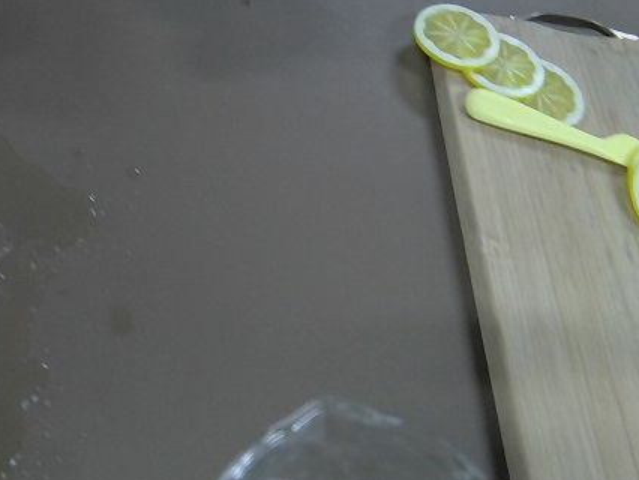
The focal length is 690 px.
depth from camera for point <545, 105>
Reply in plain English.
=> Along the camera's viewing axis, point <545, 105> is 46.1 cm out.
Estimate the camera's range to point <362, 78>. Reply in plain English.
=> From the viewpoint of this photo, point <362, 78> is 45.5 cm away.
What's the depth to point <134, 479>? Reply in plain English.
=> The range from the camera to point <134, 479> is 30.8 cm.
What's the length of the vector from point <362, 78> to point <134, 479>? Reply in plain English.
=> The segment joining point <362, 78> and point <134, 479> has a length of 28.1 cm.
From the camera's point of view, is point <8, 156> or point <9, 396> farther away? Reply in plain English.
=> Of the pair point <9, 396> and point <8, 156>, the one farther out is point <8, 156>.
Is it more than 87 cm from the camera to point <344, 407>?
=> No.
What's the depth of point <425, 440> in this frame? Reply in plain English.
=> Measured from the camera, point <425, 440> is 35.6 cm away.
